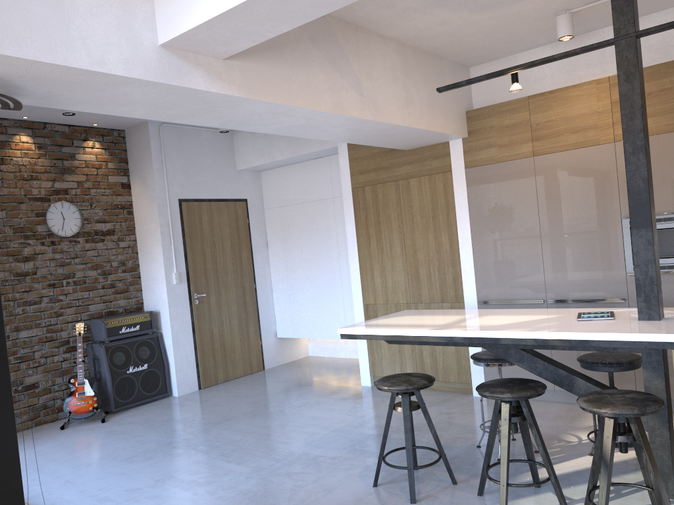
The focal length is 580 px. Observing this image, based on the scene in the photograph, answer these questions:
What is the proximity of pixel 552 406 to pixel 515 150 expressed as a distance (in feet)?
6.80

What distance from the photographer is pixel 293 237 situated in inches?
280

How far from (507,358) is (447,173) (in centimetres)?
217

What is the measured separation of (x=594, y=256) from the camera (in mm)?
4411

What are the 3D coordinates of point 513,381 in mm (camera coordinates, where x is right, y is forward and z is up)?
(936, 3101, -636)

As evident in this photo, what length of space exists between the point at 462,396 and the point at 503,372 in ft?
1.48

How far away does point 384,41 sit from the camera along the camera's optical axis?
13.3 ft

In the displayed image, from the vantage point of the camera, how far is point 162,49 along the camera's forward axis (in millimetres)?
2655

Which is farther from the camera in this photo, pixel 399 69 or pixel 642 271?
pixel 399 69

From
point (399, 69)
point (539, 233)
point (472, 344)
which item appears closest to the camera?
point (472, 344)

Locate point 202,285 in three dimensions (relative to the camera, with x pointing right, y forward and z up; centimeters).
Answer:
(-152, 657, -27)

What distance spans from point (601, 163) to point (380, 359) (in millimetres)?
2700

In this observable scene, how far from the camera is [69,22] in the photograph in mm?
2324

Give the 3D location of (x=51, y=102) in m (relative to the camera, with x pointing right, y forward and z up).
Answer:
(-1.36, 2.77, 0.76)

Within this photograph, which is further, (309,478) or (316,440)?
(316,440)

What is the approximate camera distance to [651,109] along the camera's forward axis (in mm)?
4090

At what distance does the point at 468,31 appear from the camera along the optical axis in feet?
13.6

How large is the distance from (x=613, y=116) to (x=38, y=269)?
17.2ft

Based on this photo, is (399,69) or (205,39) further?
(399,69)

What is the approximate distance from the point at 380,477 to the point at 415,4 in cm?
291

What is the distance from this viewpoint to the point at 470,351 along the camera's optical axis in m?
5.13

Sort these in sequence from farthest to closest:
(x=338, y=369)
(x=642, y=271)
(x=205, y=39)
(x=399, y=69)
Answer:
1. (x=338, y=369)
2. (x=399, y=69)
3. (x=642, y=271)
4. (x=205, y=39)

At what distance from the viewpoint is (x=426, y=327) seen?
3.45 metres
